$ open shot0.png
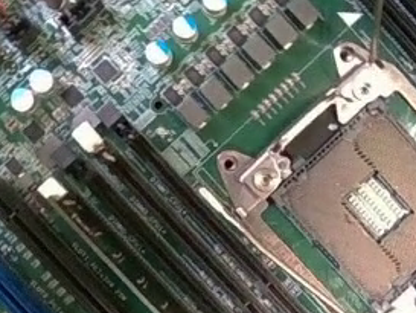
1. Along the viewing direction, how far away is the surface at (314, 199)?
21.5 cm
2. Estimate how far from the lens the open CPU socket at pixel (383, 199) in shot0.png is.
21.8 cm
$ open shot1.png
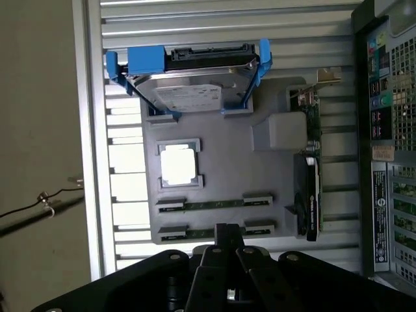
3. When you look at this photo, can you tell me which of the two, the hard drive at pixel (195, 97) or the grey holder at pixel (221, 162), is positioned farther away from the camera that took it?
the grey holder
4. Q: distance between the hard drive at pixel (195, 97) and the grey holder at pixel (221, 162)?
10.9 cm
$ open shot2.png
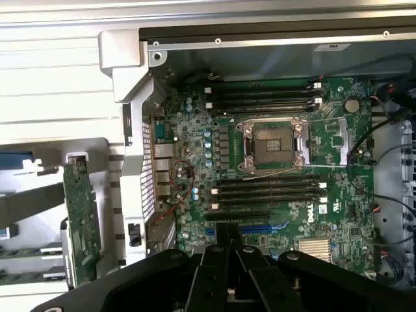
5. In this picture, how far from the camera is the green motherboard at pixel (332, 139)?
35.9 cm
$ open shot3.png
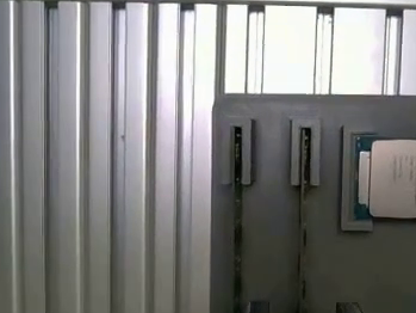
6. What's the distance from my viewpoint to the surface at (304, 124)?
24.1 cm
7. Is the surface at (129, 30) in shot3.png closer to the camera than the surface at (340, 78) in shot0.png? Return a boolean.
false
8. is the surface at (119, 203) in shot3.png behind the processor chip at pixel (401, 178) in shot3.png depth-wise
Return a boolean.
true
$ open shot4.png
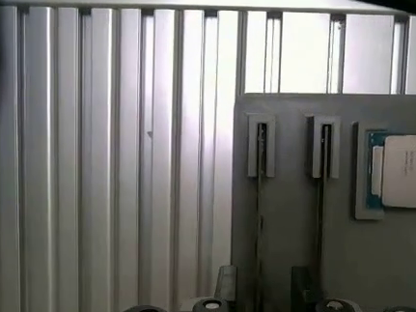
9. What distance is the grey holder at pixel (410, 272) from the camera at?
22.8 cm
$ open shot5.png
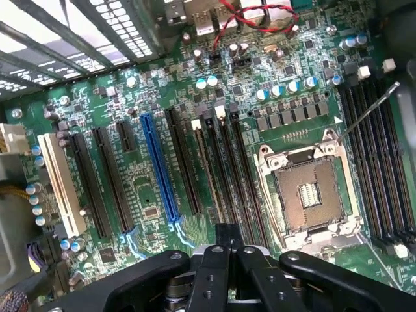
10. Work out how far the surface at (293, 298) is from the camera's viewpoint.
7.4 cm
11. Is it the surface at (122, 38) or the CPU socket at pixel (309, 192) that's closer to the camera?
the surface at (122, 38)
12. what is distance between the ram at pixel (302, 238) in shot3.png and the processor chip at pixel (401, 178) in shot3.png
6.4 cm
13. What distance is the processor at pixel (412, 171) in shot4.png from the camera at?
21.3 cm
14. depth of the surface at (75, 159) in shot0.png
19.5 cm
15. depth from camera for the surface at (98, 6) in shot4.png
25.6 cm
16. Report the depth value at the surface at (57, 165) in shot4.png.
26.2 cm
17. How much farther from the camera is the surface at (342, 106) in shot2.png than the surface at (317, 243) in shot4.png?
12.6 cm
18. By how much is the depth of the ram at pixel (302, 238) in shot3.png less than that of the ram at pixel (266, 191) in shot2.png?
10.0 cm
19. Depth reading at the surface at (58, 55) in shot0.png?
21.6 cm
